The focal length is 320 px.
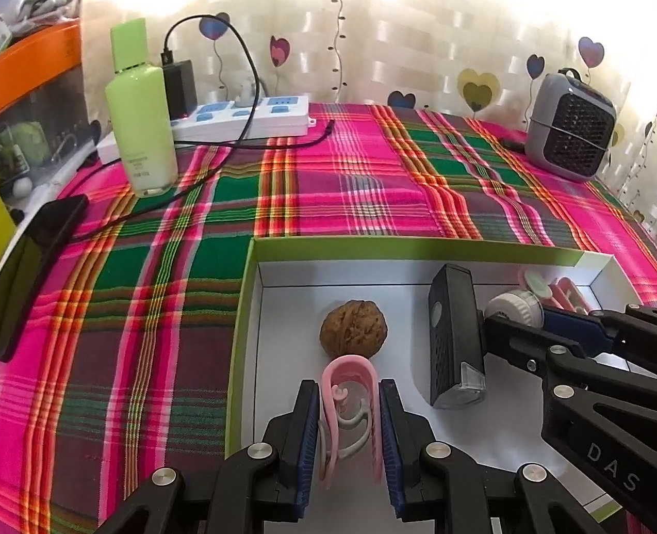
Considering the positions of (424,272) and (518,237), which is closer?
(424,272)

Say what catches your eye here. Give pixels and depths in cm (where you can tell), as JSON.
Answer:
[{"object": "walnut", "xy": [354, 328], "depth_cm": 12.9}, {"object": "white power strip", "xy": [239, 118], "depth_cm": 29.3}, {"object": "pink clip", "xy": [349, 374], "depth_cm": 11.6}, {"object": "black phone", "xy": [27, 275]}, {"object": "black bike light", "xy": [453, 339], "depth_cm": 12.2}, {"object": "jar", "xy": [511, 307], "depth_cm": 12.9}]

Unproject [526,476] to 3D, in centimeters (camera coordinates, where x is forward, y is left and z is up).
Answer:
(5.3, -4.8, -4.9)

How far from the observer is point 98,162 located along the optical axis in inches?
12.10

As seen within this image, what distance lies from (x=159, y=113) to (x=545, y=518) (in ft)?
0.99

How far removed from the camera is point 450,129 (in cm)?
37.1

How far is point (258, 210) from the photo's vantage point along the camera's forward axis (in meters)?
0.22

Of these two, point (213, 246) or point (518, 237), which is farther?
point (518, 237)

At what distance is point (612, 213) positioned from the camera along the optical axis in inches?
11.13

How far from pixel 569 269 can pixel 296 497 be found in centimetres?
21.0

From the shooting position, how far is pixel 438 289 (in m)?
0.15

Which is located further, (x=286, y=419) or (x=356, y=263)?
(x=356, y=263)

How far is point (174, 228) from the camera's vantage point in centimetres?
20.9

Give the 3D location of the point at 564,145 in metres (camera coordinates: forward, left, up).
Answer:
(0.285, -0.277, 0.158)

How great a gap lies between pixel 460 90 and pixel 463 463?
53.0 cm

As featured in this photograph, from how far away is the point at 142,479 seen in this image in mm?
98

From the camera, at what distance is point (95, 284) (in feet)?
0.56

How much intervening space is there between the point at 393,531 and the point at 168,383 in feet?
0.40
